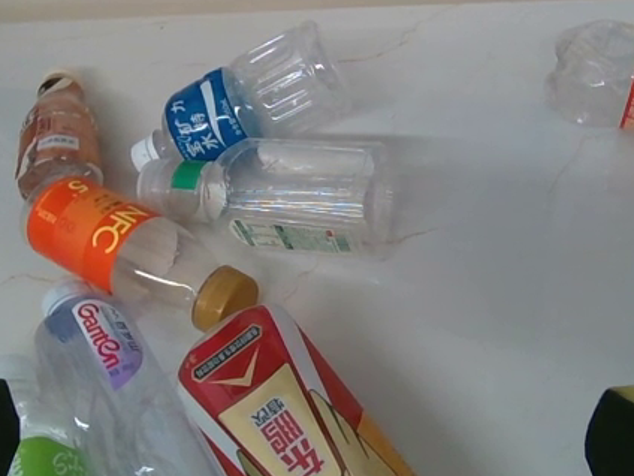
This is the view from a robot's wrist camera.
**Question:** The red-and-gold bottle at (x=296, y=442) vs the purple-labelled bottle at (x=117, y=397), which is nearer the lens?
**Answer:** the red-and-gold bottle

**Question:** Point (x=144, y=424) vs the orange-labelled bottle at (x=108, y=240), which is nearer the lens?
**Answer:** point (x=144, y=424)

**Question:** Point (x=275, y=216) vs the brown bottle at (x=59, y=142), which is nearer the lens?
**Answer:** point (x=275, y=216)

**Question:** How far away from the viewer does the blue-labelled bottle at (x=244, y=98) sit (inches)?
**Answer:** roughly 15 in

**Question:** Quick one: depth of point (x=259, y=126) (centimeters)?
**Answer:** roughly 39 cm

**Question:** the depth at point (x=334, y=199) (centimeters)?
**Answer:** roughly 34 cm

